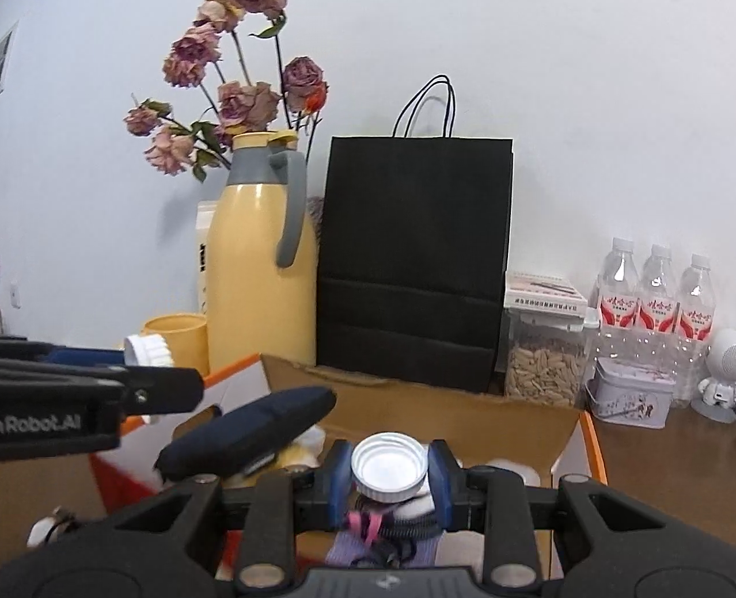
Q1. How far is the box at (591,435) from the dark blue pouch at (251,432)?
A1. Estimated: 24.7 cm.

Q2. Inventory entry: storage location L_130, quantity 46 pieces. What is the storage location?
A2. The storage location is L_130.

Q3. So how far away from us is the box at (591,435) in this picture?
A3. The camera is 28.4 cm from the box at (591,435).

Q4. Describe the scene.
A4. A robot gripper holds a white lid above an open cardboard box with assorted items inside. Behind it are a yellow jug holding dried-looking flowers, a black paper bag, a clear container and three plastic bottles. A pale wall fills the background.

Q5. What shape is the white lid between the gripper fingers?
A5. The white lid is round.

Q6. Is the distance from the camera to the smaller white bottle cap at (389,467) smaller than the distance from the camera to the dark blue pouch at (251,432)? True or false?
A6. True.

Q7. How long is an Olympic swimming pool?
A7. An Olympic swimming pool is 50 metres long.

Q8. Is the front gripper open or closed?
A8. Closed around a white lid.

